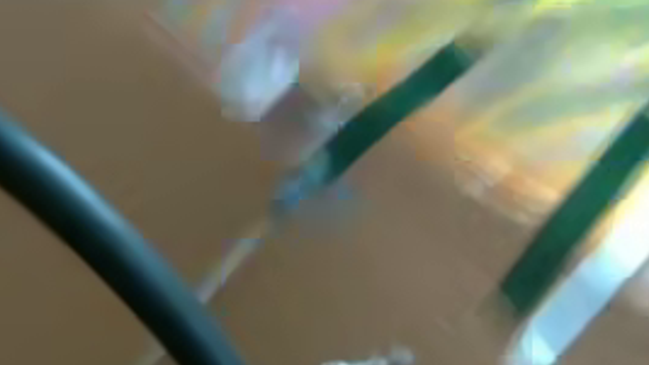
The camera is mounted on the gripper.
The image puts pixel (587, 300) at a depth of 0.94 metres.
Pixel (130, 120) sits 0.72 metres from the camera.
The distance from the camera to pixel (419, 159) is 1.03 metres.
Comparing pixel (202, 205) and pixel (475, 20), the more distant object is pixel (475, 20).
The difference in camera distance, pixel (397, 322) minus pixel (193, 115), is 0.20 metres.
Going straight from pixel (587, 300) to pixel (130, 120) covers 0.56 metres.
